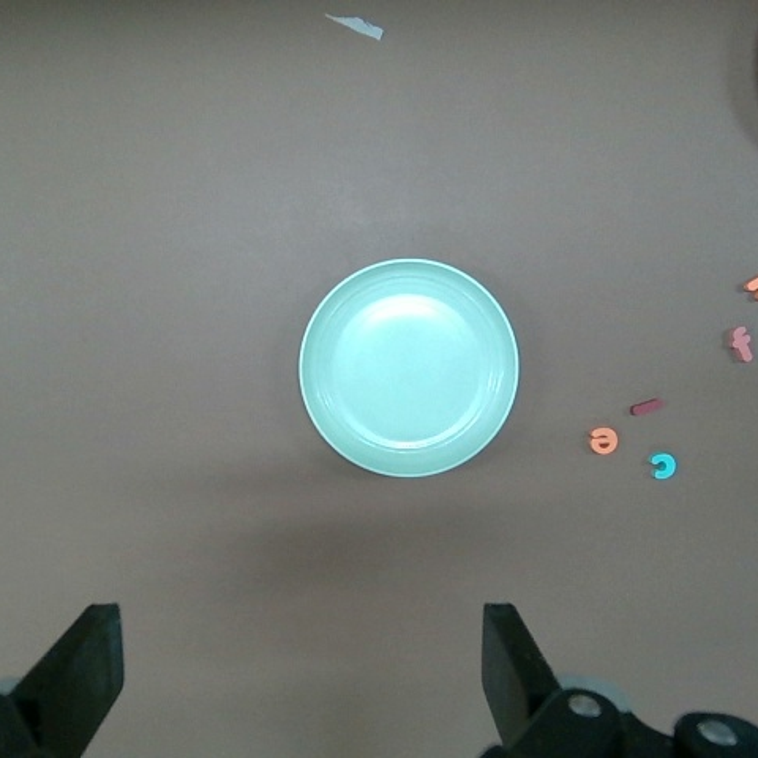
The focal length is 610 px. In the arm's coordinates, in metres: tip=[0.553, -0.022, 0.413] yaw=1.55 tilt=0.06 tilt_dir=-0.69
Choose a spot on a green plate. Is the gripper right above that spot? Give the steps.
Green plate: pixel (409, 363)
Going straight down, the gripper lands at: (347, 395)
Gap right in the image ≈ 0.058 m
Gap up in the image ≈ 0.027 m
Image right, in the arm's axes = (cos(yaw), sin(yaw)) = (cos(1.55), sin(1.55)) = (0.021, 1.000)
Image up, in the arm's axes = (-sin(yaw), cos(yaw)) = (-1.000, 0.021)
Move = gap right * image right + gap up * image up = 0.058 * (0.021, 1.000) + 0.027 * (-1.000, 0.021) = (-0.026, 0.059) m
Goal = tip + move = (0.553, -0.022) + (-0.026, 0.059) = (0.527, 0.037) m
Distance to move = sqrt((-0.026)^2 + 0.059^2) = 0.064 m
Lined up (within 0.02 m)? 0.064 >= 0.02, so no
